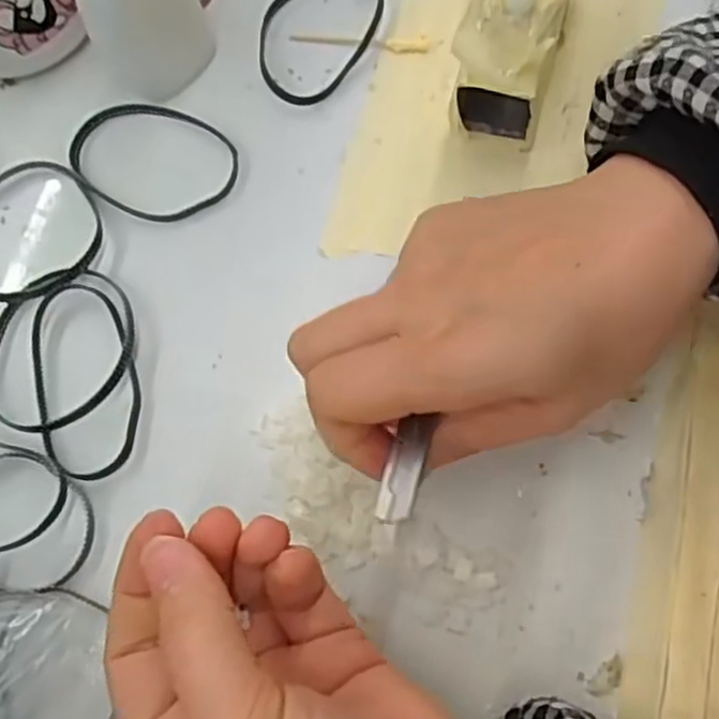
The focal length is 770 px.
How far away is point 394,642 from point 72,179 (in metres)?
0.218

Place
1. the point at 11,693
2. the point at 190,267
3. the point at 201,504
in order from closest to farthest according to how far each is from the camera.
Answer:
the point at 11,693 < the point at 201,504 < the point at 190,267

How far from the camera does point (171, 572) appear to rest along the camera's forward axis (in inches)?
8.08

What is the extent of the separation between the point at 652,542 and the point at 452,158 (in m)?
0.165

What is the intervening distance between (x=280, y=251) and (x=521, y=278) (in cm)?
12.1

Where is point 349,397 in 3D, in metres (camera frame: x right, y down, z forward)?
(-0.002, 0.011, 0.228)

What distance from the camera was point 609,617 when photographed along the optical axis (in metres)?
0.243

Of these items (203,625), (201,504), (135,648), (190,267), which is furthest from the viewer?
(190,267)

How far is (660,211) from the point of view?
0.209m

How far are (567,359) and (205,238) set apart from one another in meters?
0.161

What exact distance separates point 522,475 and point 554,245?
8.6cm

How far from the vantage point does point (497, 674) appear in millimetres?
243

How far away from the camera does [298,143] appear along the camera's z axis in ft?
1.051

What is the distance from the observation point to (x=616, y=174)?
0.739 ft

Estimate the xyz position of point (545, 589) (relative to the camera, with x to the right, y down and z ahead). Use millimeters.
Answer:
(63, 77, 249)

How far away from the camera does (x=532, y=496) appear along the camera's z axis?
0.855 feet

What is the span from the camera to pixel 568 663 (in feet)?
0.792

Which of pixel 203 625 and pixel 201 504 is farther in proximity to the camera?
pixel 201 504

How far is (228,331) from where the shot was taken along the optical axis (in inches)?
11.74

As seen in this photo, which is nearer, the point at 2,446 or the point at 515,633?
the point at 515,633

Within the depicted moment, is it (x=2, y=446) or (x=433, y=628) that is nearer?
(x=433, y=628)

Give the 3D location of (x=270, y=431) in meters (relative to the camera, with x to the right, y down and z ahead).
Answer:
(-0.030, 0.026, 0.281)

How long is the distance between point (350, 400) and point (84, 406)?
0.113 m
